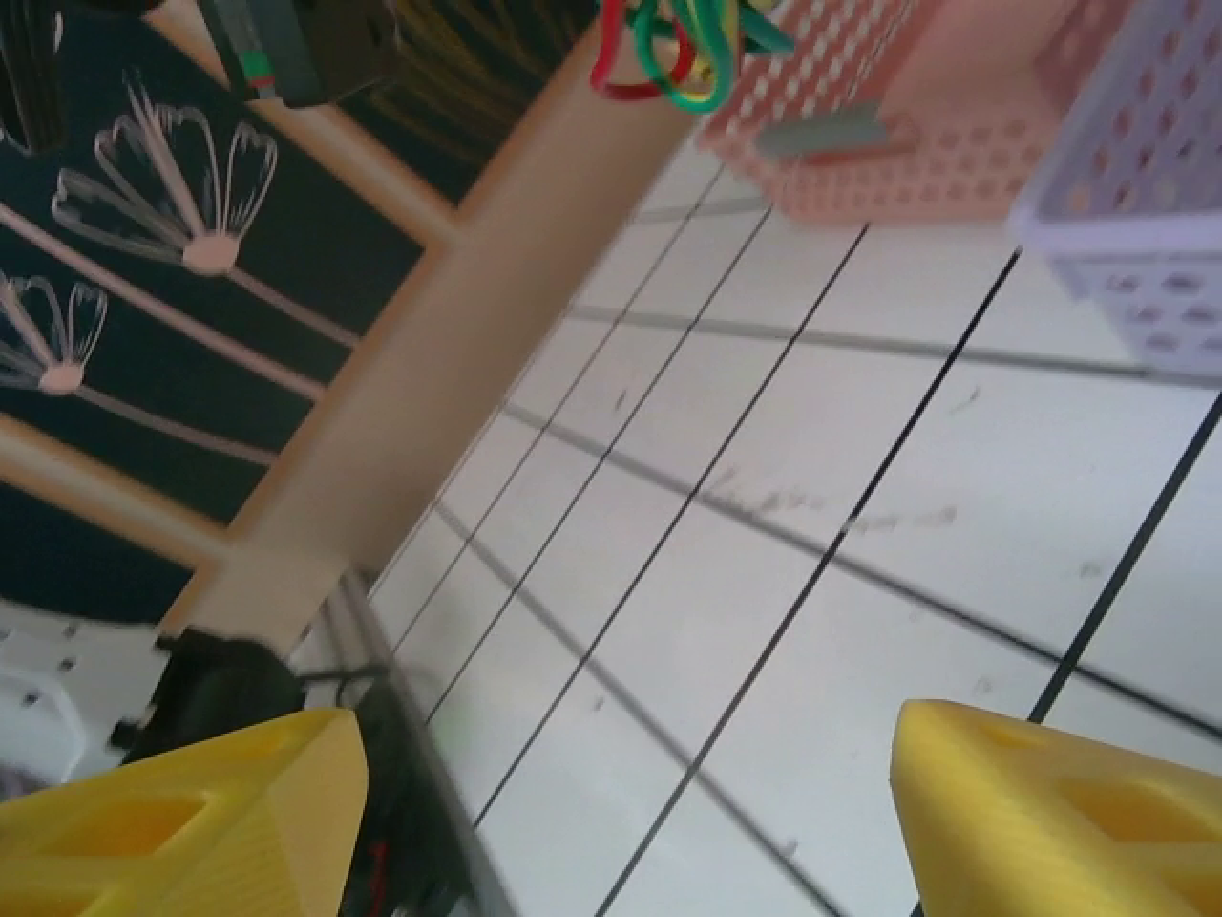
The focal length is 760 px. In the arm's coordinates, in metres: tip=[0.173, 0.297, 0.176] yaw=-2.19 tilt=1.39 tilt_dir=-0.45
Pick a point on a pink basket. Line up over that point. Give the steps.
Pink basket: at (974, 104)
Where the gripper would land: below the image
Offset right in the image ≈ 0.099 m
Offset up in the image ≈ 0.240 m
Image right, in the arm's axes = (cos(yaw), sin(yaw)) = (cos(-2.19), sin(-2.19)) = (-0.580, -0.814)
Image up, in the arm's axes = (-sin(yaw), cos(yaw)) = (0.814, -0.580)
Move = offset right · image right + offset up · image up = 0.099 · (-0.580, -0.814) + 0.240 · (0.814, -0.580) = (0.138, -0.220) m
Target = tip + move = (0.173, 0.297) + (0.138, -0.220) = (0.311, 0.077) m
Distance to move = √(0.138² + (-0.220)²) = 0.260 m
Lined up to begin with (within 0.02 m)? 0.260 ≥ 0.02, so no
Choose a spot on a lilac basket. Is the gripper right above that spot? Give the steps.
Lilac basket: at (1127, 234)
Where the gripper would land: below the image
Offset right in the image ≈ 0.095 m
Offset up in the image ≈ 0.125 m
Image right, in the arm's axes = (cos(yaw), sin(yaw)) = (cos(-2.19), sin(-2.19)) = (-0.580, -0.814)
Image up, in the arm's axes = (-sin(yaw), cos(yaw)) = (0.814, -0.580)
Move = offset right · image right + offset up · image up = 0.095 · (-0.580, -0.814) + 0.125 · (0.814, -0.580) = (0.047, -0.150) m
Target = tip + move = (0.173, 0.297) + (0.047, -0.150) = (0.220, 0.147) m
Distance to move = √(0.047² + (-0.150)²) = 0.157 m
Lined up (within 0.02 m)? 0.157 ≥ 0.02, so no
